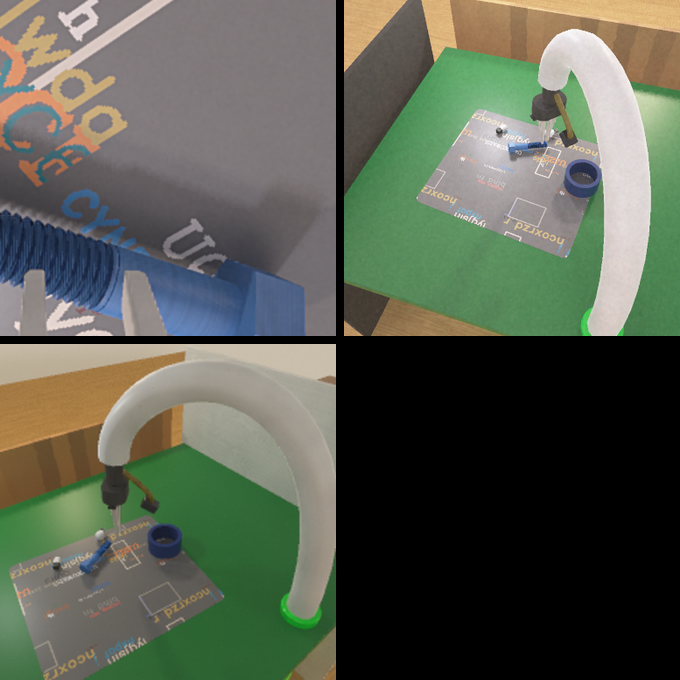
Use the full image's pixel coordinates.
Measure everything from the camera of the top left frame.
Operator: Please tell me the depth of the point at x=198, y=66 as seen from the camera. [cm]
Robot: 19.5 centimetres
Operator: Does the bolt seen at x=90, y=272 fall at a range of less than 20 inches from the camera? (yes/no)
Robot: yes
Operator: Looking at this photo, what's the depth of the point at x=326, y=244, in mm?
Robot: 237 millimetres
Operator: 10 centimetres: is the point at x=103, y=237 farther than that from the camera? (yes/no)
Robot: yes
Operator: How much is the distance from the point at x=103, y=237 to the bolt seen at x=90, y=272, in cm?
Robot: 2.3 centimetres
